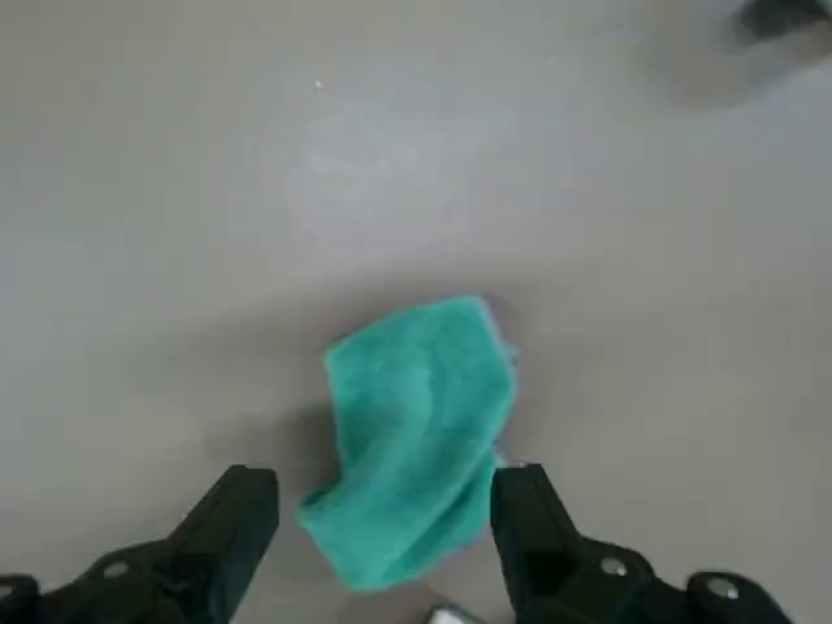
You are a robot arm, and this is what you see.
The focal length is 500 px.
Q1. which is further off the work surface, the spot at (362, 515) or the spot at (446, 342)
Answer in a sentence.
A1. Of the spot at (362, 515) and the spot at (446, 342), the spot at (362, 515) is higher.

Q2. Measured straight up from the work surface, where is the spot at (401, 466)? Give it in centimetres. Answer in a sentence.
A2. The spot at (401, 466) is 3.9 cm above the work surface.

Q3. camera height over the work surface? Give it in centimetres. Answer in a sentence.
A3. The camera is 26.9 cm above the work surface.

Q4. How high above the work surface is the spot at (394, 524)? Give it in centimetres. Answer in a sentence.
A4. Measured up from the work surface, the spot at (394, 524) is at 4.2 cm.

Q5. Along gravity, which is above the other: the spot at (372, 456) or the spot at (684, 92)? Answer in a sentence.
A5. The one that's higher is the spot at (372, 456).

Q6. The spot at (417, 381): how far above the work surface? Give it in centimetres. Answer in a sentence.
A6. The spot at (417, 381) is 2.6 cm above the work surface.

